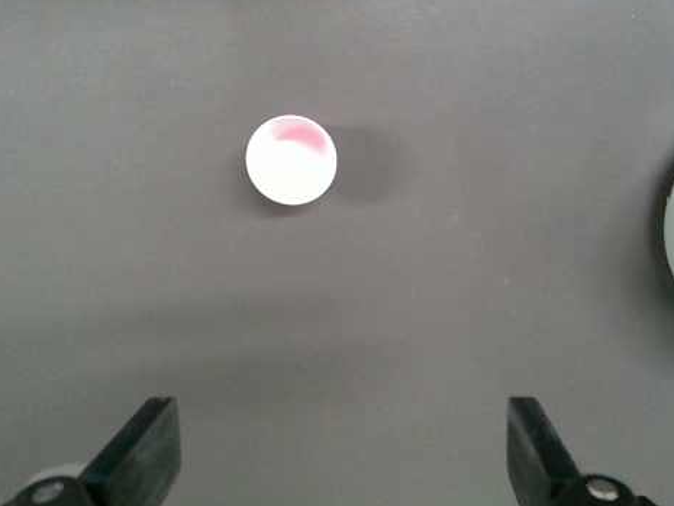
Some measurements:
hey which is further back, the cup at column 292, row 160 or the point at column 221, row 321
point at column 221, row 321

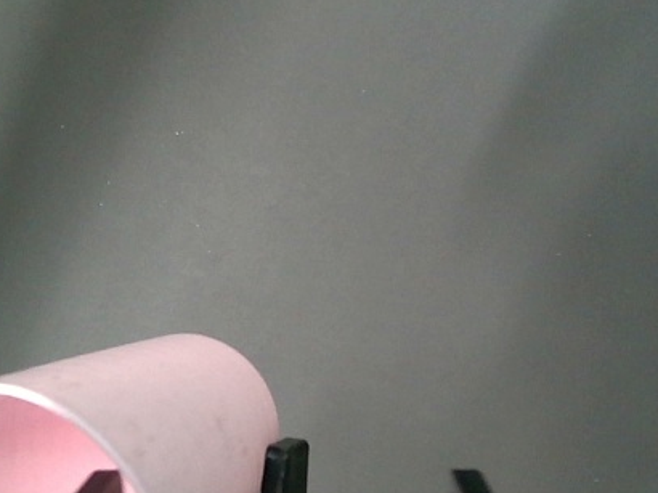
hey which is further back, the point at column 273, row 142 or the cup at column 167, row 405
point at column 273, row 142

